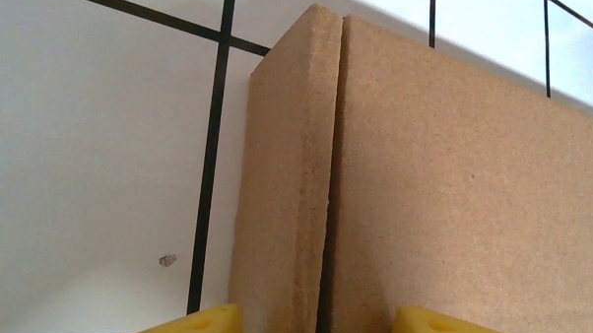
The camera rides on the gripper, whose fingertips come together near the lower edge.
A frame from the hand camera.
sideways and up-down end effector shift to the cardboard seen at (283, 202):
left 9 mm, then up 25 mm
lateral correction for the plain brown corrugated-cardboard paper box seen at (480, 209):
right
the plain brown corrugated-cardboard paper box seen at (480, 209) vertical offset from gripper line, gripper frame:
up 13 mm
TCP approach distance the plain brown corrugated-cardboard paper box seen at (480, 209):
33 mm
